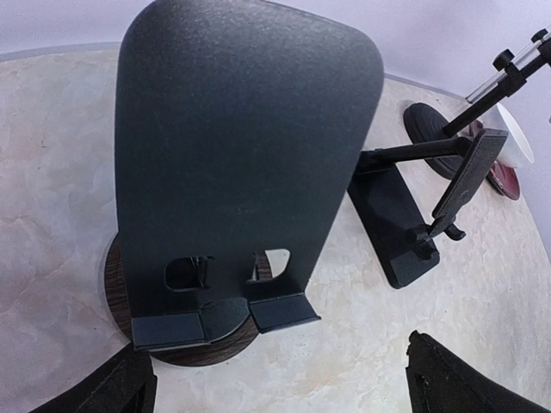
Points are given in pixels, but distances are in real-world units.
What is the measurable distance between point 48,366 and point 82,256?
62 millimetres

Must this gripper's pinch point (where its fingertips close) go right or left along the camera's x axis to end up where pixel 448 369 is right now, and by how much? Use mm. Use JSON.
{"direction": "right", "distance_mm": 47}

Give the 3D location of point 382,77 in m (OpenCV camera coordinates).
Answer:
(0.028, -0.034, 0.071)

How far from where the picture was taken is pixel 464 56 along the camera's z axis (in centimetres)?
41.9

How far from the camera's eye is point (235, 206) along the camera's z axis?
8.0cm

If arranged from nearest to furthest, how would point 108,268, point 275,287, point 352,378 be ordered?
point 275,287, point 108,268, point 352,378

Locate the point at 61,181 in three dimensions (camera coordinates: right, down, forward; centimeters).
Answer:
(-12.6, -1.5, 14.7)

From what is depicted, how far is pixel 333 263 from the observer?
205 millimetres

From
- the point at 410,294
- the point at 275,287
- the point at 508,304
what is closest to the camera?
the point at 275,287

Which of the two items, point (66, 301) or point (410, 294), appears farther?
point (410, 294)

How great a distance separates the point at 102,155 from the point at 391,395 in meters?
0.252

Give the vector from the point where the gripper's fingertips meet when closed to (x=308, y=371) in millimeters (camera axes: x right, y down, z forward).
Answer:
(18, 48, 69)

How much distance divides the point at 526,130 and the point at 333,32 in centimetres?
71.7

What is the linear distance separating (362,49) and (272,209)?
1.93 inches

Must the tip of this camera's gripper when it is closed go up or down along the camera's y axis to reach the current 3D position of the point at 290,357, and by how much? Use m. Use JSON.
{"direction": "down", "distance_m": 0.037}

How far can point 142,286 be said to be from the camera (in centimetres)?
8.5

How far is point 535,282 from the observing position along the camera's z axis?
35.9cm

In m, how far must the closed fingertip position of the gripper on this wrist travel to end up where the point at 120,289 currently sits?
0.089

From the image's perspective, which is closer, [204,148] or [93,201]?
[204,148]

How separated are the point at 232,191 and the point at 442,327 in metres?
0.241

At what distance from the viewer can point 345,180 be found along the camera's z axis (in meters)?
0.089

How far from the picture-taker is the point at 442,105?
0.437 meters

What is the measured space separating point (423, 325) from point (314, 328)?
0.347 feet

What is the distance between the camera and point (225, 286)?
0.322 feet

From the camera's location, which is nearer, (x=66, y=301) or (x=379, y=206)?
(x=66, y=301)

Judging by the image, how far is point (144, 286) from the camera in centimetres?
8.5

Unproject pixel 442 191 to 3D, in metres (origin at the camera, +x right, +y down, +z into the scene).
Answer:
(0.189, -0.018, 0.313)
